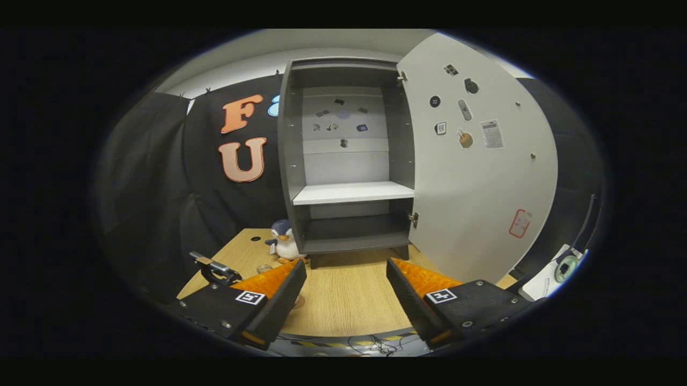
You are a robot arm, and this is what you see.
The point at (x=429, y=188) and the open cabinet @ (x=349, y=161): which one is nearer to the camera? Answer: The point at (x=429, y=188)
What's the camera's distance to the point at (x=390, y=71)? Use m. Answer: ~0.490 metres
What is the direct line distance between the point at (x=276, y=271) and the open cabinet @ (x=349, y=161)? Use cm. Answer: ~71.2 centimetres
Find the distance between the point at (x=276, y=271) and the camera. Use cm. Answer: ~11.8 centimetres
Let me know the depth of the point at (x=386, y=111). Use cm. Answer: ~71.2 centimetres
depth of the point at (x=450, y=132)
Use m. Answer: ~0.281 metres
